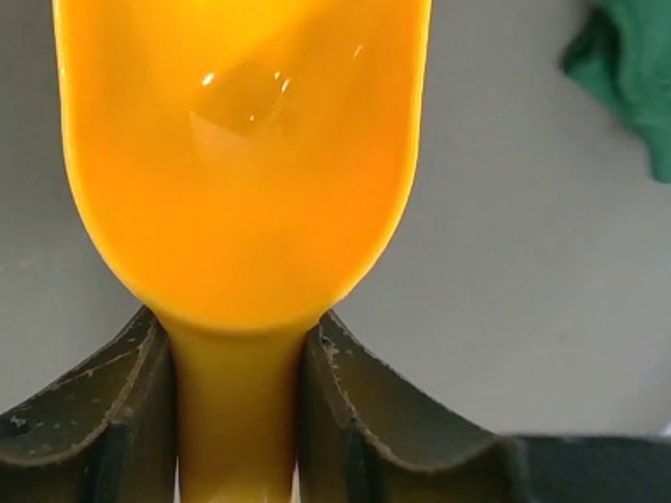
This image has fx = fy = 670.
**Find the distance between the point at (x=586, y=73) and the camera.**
20.5 centimetres, roughly.

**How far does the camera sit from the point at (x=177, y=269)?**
Roughly 10.9 centimetres.

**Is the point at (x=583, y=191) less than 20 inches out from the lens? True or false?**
True

